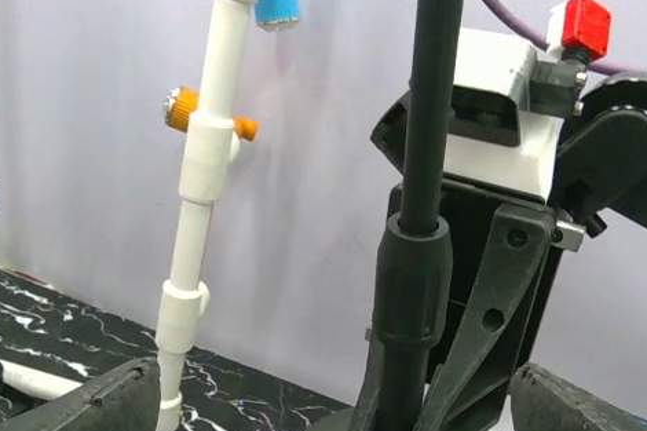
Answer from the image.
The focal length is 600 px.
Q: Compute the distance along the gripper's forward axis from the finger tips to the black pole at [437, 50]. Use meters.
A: 0.055 m.
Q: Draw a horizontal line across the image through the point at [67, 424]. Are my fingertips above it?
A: Yes.
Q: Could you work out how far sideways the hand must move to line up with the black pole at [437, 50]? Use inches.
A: Right: 1.0 in.
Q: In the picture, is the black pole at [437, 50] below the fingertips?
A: No.
